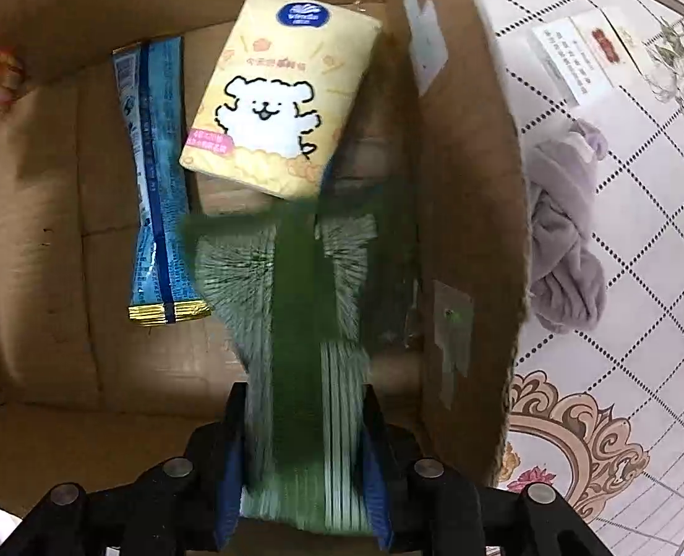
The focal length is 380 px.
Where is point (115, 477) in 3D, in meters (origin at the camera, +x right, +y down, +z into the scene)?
(-0.109, 0.098, 0.143)

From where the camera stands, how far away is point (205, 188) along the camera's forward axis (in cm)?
19.4

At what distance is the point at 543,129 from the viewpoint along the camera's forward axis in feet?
0.65

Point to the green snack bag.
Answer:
(303, 323)

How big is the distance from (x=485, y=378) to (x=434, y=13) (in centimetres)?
13.0

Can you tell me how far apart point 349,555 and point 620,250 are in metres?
0.24

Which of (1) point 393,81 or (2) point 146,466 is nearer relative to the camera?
(2) point 146,466

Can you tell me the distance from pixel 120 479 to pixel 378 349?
0.15 meters

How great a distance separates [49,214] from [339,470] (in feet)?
0.78

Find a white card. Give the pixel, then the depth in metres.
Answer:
(576, 51), 0.185 metres

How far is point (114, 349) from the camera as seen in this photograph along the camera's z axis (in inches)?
8.09

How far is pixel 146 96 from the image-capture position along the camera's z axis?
6.71 inches

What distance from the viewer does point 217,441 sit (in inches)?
3.21

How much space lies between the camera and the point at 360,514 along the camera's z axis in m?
0.09

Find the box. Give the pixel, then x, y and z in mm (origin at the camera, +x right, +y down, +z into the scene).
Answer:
(464,82), at (41, -63, 108)

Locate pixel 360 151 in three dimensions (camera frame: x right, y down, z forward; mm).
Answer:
(11, -66, 192)

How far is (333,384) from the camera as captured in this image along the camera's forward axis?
9.4 centimetres

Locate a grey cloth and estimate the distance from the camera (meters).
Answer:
(563, 242), 0.163 meters

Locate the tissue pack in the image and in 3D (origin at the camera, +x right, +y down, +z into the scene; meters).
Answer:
(278,94), at (-0.024, -0.075, 0.142)

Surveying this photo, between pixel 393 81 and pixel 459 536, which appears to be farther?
pixel 393 81

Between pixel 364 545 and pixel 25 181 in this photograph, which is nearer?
pixel 364 545

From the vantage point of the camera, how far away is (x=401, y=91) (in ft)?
0.61
